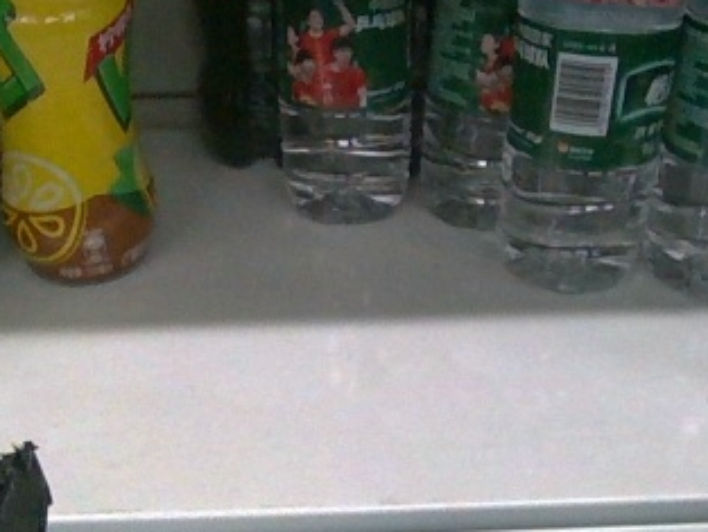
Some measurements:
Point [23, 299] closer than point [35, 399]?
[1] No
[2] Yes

[1] No

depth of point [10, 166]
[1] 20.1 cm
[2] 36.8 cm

[2] 36.8 cm

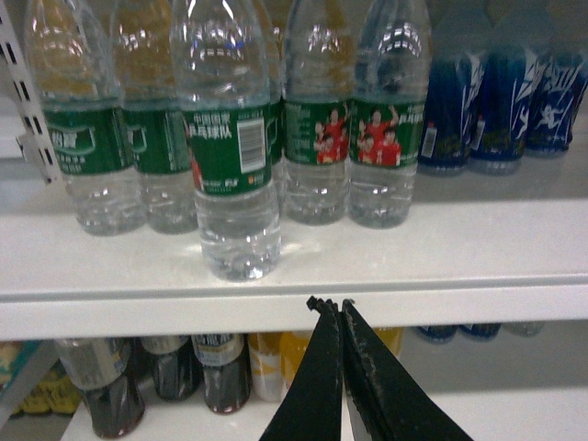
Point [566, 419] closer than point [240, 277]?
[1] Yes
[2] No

[2] No

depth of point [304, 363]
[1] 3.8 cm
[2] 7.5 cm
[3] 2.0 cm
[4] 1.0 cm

[2] 7.5 cm

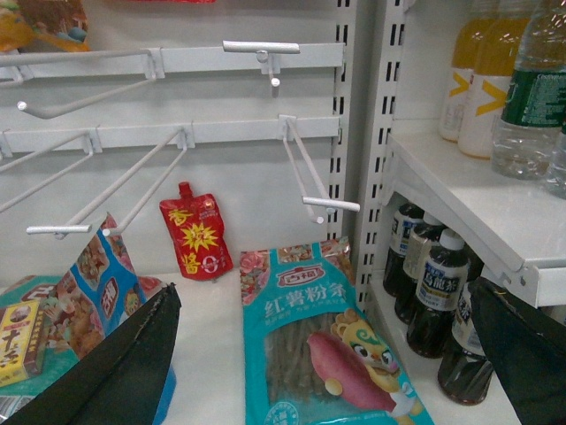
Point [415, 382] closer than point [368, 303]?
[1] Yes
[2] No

[1] Yes

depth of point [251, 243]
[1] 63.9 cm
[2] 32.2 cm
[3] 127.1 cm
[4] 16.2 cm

[1] 63.9 cm

